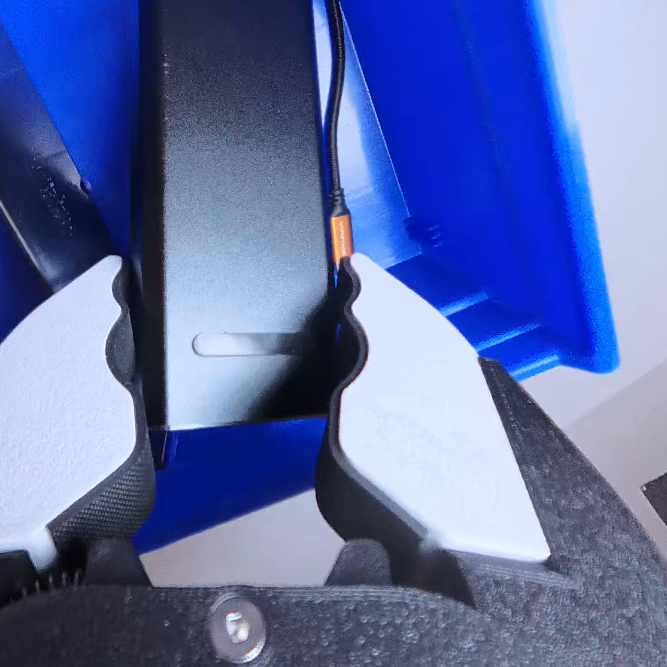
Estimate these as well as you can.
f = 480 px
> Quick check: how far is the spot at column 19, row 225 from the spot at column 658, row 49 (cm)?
26.4
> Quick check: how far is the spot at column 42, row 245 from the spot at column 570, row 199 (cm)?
14.9
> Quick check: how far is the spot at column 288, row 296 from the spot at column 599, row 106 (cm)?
19.3
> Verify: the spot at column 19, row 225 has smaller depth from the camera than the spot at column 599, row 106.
Yes
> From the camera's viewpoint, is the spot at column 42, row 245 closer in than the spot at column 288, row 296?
No
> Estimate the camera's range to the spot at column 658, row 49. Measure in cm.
22.6
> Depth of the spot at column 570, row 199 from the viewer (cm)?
13.2
